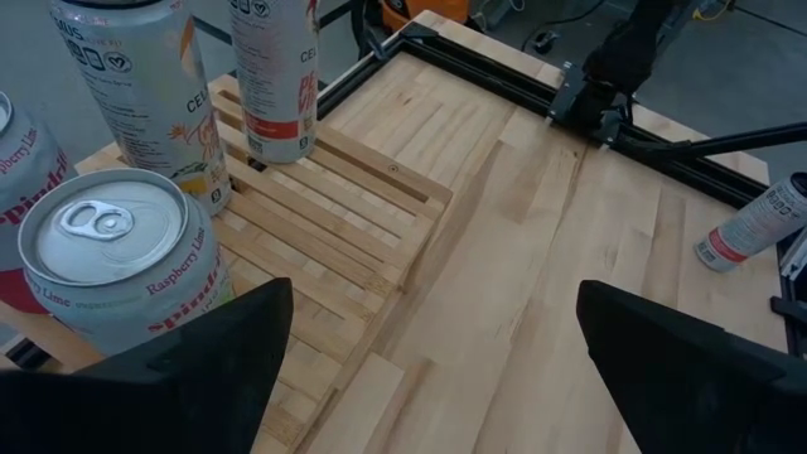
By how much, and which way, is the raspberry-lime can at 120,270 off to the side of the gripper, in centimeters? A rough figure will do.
left by 11 cm
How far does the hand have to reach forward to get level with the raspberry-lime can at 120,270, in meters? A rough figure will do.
roughly 0.03 m
